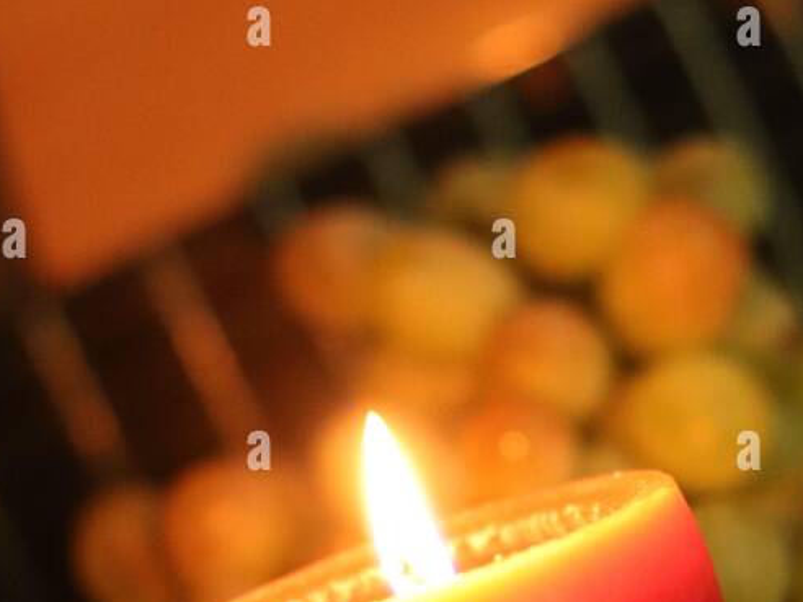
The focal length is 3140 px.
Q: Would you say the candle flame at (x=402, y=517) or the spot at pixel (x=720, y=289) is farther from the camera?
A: The spot at pixel (x=720, y=289).
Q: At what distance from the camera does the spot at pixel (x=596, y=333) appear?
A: 51.6 cm.
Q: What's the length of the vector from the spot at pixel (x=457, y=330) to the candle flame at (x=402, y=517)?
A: 17.3 cm.
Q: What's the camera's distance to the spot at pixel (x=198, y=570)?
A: 51.9 cm.
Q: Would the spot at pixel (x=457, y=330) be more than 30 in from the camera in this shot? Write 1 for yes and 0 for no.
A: 0
